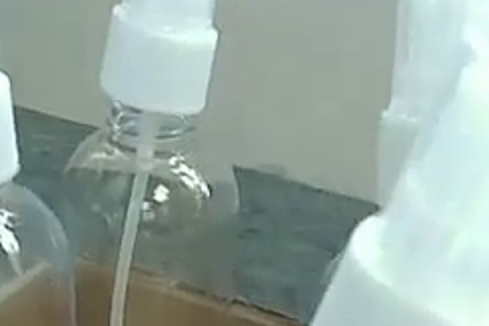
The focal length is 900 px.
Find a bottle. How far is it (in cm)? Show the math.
Pixel: (148, 221)
Edge pixels: (62, 184), (232, 179)
Size in the image = √((232 - 62)² + (184 - 179)²) = 170 px
Real size ≈ 3.9 cm
Depth = focal length × real size / size in the image = 900 × 3.9 / 170 = 20.6 cm
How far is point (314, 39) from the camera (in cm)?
38.2
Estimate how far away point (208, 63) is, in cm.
19.2
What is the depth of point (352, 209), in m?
0.397
